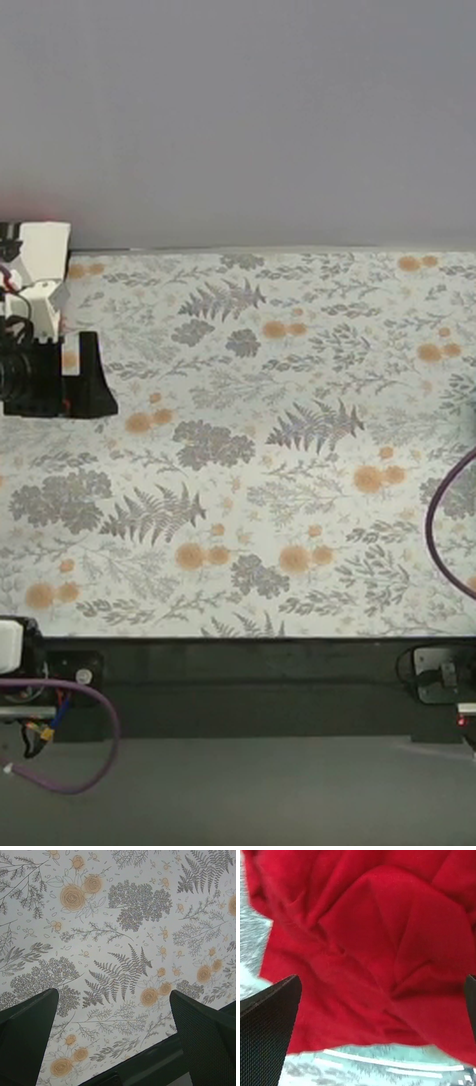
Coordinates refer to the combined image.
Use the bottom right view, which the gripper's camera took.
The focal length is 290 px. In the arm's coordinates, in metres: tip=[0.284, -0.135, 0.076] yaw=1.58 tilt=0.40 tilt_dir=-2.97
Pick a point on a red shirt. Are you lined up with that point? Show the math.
Red shirt: at (428, 883)
Spot straight below the gripper: (386, 949)
Offset right in the image: about 0.022 m
Offset up in the image: about 0.043 m
Image right, in the arm's axes = (cos(yaw), sin(yaw)) = (cos(1.58), sin(1.58)) = (-0.009, 1.000)
Image up, in the arm's axes = (-sin(yaw), cos(yaw)) = (-1.000, -0.009)
Move = offset right * image right + offset up * image up = 0.022 * (-0.009, 1.000) + 0.043 * (-1.000, -0.009) = (-0.043, 0.022) m
New position = tip + move = (0.284, -0.135) + (-0.043, 0.022) = (0.241, -0.113) m
Length of the move = sqrt((-0.043)^2 + 0.022^2) = 0.048 m
Lined up (within 0.02 m)? 0.048 >= 0.02, so no
